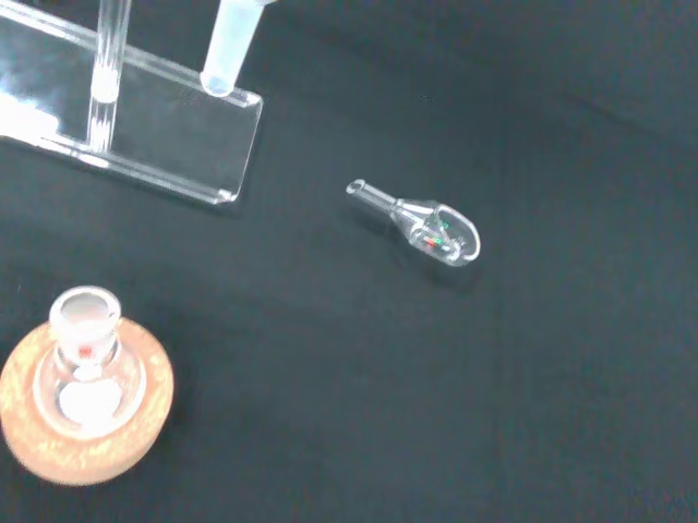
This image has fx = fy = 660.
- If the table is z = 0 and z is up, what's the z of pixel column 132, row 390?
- Its height is 1.2 in.
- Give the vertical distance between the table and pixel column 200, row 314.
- Its height is 0.0 in.
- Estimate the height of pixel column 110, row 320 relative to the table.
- It's 3.4 in up.
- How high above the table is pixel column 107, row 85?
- It's 0.8 in up.
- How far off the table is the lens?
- The camera is at 14.4 in.
